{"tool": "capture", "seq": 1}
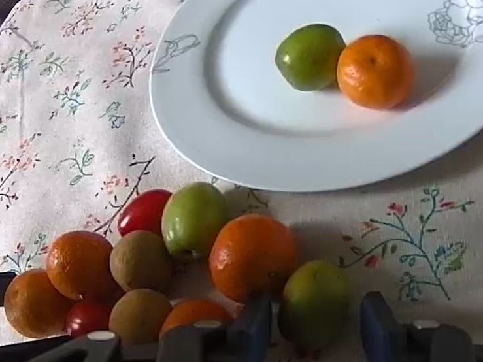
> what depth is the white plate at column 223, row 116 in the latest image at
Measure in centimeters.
~23.0 centimeters
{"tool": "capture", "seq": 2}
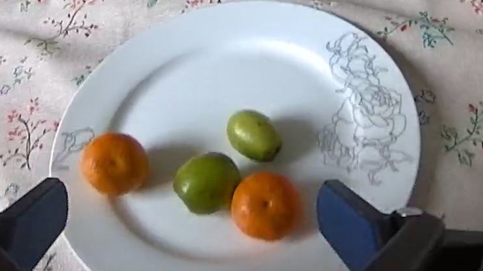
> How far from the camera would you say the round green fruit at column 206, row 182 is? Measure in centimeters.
~22.4 centimeters
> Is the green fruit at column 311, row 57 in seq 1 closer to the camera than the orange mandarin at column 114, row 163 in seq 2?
yes
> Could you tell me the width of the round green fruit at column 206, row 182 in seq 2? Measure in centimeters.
~2.9 centimeters
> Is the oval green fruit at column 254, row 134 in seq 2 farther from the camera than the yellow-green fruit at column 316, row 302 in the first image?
yes
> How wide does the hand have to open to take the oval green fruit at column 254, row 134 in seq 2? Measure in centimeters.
~3.1 centimeters
